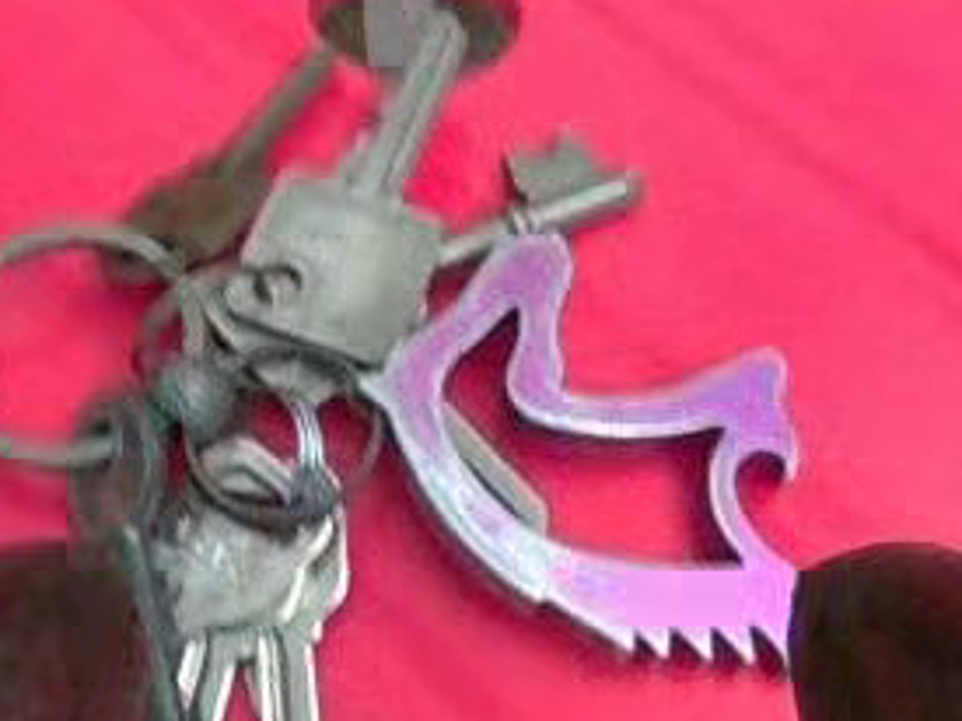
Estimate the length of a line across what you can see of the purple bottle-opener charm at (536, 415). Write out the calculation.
True size: about 4.5 cm
Edge pixels: (402, 344), (757, 533)
Size in the image = sqrt((757 - 402)^2 + (533 - 344)^2) = 402 px
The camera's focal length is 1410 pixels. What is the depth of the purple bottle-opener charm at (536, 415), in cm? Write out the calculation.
Depth = focal length * true size / size in the image = 1410 * 4.5 / 402 = 15.8 cm
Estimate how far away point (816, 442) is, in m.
0.163
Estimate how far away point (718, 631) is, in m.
0.151
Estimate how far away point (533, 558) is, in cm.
15.2
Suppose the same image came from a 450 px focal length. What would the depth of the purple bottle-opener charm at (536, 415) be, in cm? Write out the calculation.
Depth = focal length * true size / size in the image = 450 * 4.5 / 402 = 5.0 cm
